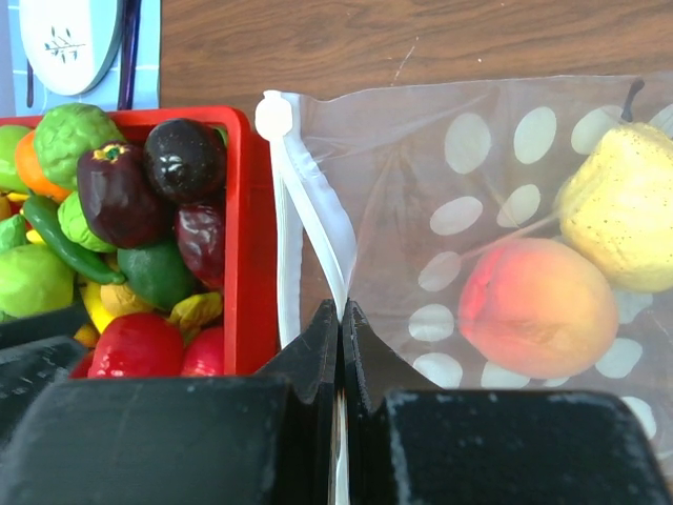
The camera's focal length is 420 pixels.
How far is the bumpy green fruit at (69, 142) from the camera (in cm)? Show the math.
Real size ≈ 7.0 cm
Edges: (42, 169), (101, 111)
Size in the image = √((101 - 42)² + (169 - 111)²) = 83 px
Distance = focal length · real size / size in the image = 420 · 7.0 / 83 = 35.4 cm
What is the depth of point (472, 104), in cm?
29.7
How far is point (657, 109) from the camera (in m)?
0.247
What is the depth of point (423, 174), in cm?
31.5
